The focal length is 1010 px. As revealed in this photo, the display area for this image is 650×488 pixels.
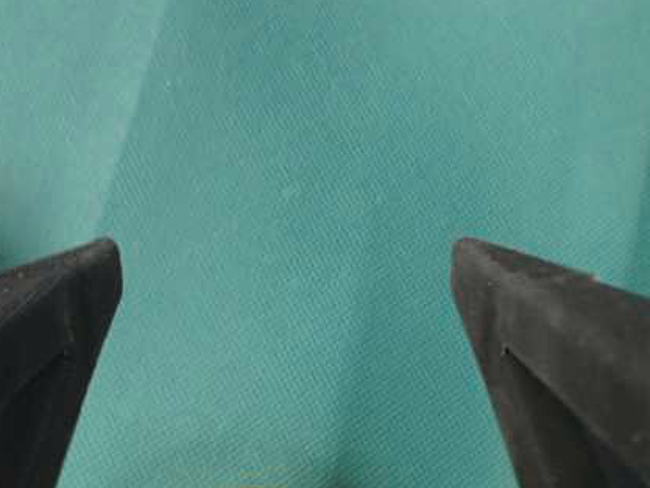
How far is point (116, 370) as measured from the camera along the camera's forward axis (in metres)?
0.238

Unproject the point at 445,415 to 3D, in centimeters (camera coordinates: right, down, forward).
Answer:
(2.9, 4.2, 25.1)

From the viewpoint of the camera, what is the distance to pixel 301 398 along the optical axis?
245 millimetres

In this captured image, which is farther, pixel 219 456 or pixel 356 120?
pixel 356 120

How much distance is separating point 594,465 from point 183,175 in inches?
5.97

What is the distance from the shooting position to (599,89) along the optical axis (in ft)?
0.917

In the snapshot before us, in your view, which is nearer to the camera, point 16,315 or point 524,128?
point 16,315

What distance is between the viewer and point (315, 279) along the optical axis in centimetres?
25.2

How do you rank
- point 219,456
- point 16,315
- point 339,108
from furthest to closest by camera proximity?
1. point 339,108
2. point 219,456
3. point 16,315

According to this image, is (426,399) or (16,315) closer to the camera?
(16,315)

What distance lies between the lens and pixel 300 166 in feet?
0.849

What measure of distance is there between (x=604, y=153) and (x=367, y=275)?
7.5cm

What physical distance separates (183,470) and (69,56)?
106mm

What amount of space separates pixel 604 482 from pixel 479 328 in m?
0.030

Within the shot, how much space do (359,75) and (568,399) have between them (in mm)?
169

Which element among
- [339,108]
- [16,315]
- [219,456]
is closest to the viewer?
[16,315]

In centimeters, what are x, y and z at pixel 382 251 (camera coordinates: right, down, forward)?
(1.5, 0.2, 25.7)

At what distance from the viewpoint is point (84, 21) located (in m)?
0.257

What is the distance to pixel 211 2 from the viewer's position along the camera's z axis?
264 mm

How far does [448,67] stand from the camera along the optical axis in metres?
0.273

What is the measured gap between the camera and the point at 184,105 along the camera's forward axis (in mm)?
256

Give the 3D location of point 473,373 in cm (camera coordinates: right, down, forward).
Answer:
(3.7, 3.2, 25.4)

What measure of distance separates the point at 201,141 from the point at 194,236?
0.081ft
